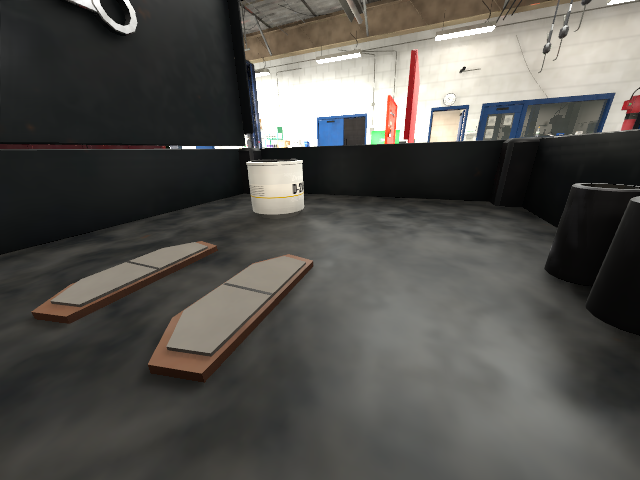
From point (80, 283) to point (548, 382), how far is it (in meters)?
0.261

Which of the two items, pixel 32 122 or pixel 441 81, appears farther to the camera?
pixel 441 81

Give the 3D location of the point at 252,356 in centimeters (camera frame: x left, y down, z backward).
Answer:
(3.1, 5.3, -10.8)

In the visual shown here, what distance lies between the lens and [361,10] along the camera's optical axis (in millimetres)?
5178

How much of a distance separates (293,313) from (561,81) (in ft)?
28.083

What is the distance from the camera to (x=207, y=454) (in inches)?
2.89

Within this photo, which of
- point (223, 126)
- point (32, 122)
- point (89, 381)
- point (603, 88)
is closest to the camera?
point (89, 381)

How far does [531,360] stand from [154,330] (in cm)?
18.0

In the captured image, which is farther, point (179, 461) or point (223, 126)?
point (223, 126)

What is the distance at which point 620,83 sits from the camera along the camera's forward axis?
5164 millimetres

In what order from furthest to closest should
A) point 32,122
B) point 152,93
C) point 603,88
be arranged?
point 603,88, point 152,93, point 32,122

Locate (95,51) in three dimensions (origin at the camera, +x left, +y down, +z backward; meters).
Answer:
(0.270, -0.227, -0.287)

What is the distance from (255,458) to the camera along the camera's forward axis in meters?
0.072

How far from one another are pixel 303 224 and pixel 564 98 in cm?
841.3

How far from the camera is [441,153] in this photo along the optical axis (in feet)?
1.319

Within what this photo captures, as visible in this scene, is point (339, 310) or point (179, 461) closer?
point (179, 461)

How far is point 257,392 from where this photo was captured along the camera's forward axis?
0.092 metres

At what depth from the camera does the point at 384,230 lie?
10.69 inches

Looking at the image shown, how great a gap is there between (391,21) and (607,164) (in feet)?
27.250

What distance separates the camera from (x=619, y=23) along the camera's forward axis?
4905 mm

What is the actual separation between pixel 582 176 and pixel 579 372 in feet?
0.761

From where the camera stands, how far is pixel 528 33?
17.812ft

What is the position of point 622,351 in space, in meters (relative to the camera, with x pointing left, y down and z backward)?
(-0.134, 0.049, -0.106)
